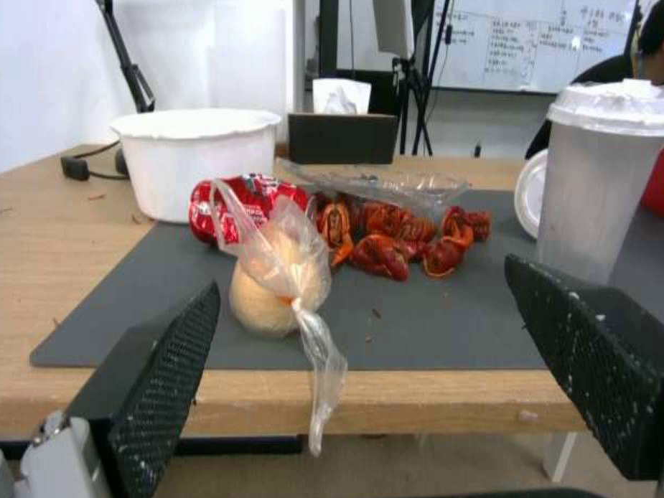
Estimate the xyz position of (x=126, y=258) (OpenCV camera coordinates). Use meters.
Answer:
(-0.221, 0.008, 0.376)

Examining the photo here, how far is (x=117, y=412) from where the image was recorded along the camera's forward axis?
6.8cm

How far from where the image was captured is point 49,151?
805 millimetres

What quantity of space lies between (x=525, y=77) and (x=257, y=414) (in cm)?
287.7

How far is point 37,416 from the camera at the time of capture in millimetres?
227

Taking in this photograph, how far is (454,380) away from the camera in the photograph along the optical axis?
250 millimetres

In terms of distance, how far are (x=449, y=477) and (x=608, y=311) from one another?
117.6 centimetres

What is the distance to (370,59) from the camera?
248.7 cm

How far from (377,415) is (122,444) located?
190 mm

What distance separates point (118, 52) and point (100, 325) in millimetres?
547

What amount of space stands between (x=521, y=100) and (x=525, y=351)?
117.14 inches

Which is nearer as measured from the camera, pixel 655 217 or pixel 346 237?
pixel 346 237

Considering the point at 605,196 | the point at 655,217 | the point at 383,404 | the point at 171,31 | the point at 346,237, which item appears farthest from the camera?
the point at 171,31

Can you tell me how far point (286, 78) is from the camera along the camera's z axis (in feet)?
2.534

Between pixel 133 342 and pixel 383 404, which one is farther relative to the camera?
pixel 383 404

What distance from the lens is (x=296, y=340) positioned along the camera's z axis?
0.278m

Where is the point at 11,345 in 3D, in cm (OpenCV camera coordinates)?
(-24.4, 5.5, 26.3)

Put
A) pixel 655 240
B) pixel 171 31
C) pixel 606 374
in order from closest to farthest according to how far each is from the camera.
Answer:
pixel 606 374
pixel 655 240
pixel 171 31

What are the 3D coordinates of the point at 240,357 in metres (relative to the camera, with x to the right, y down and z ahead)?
(-0.068, 0.061, 0.261)

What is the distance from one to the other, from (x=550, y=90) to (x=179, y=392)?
10.140 ft

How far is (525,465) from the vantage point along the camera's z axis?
44.93 inches

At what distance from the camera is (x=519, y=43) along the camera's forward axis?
2436 millimetres

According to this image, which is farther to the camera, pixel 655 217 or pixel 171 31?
pixel 171 31
